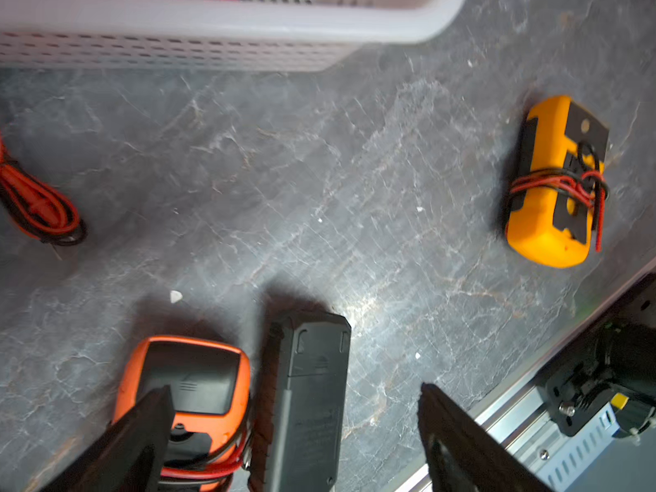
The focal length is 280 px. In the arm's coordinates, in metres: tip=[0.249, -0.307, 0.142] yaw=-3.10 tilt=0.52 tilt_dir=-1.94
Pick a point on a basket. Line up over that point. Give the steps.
Basket: at (272, 34)
Going straight down, the gripper lands at: (256, 310)
Error right in the image ≈ -0.004 m
Error up in the image ≈ 0.132 m
Image right, in the arm's axes = (cos(yaw), sin(yaw)) = (cos(-3.10), sin(-3.10)) = (-0.999, -0.042)
Image up, in the arm's axes = (-sin(yaw), cos(yaw)) = (0.042, -0.999)
Move = error right * image right + error up * image up = -0.004 * (-0.999, -0.042) + 0.132 * (0.042, -0.999) = (0.010, -0.132) m
New position = tip + move = (0.249, -0.307) + (0.010, -0.132) = (0.259, -0.439) m
Length of the move = sqrt(0.010^2 + (-0.132)^2) = 0.132 m
Already lined up (within 0.02 m)? 0.132 >= 0.02, so no
